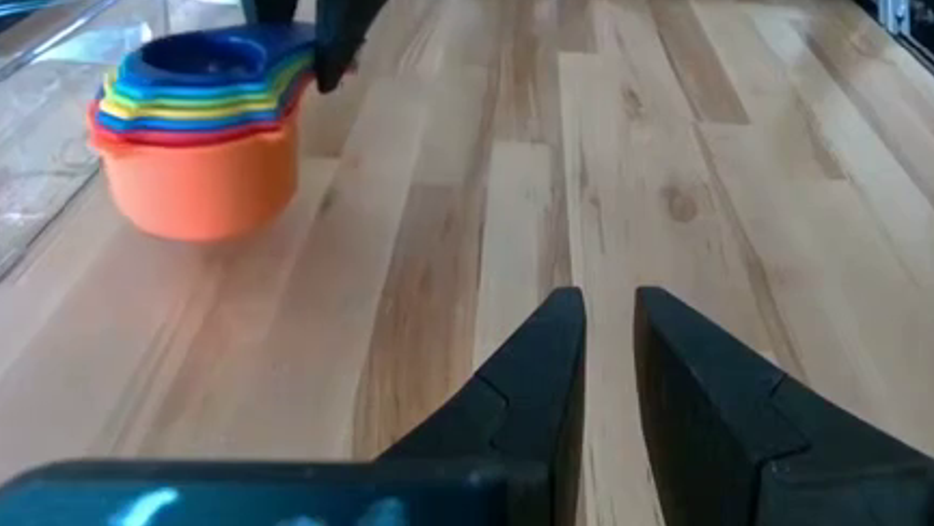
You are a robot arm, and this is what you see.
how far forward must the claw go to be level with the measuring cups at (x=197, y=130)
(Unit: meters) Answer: ~0.174 m
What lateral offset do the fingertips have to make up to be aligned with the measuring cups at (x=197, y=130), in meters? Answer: Left 0.153 m
